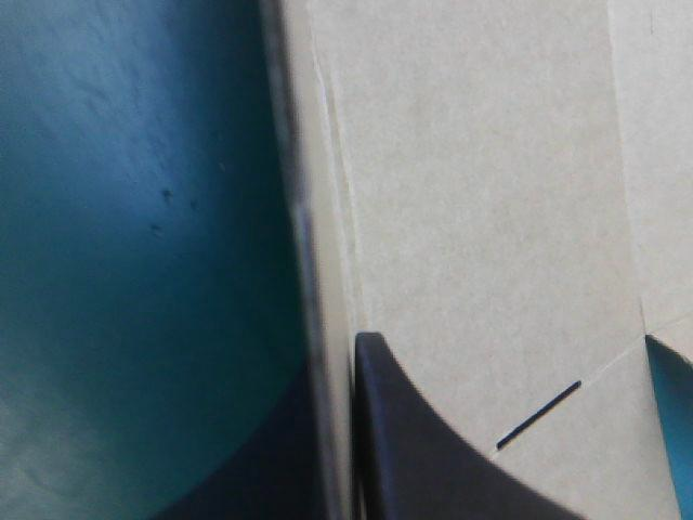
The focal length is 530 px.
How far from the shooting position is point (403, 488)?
6.3 cm

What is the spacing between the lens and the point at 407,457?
7.1 centimetres

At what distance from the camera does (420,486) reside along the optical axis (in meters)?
0.064

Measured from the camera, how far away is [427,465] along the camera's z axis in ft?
0.226

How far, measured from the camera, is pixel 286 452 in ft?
0.240

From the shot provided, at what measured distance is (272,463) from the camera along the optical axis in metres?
0.071

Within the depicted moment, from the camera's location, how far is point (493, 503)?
0.059 m
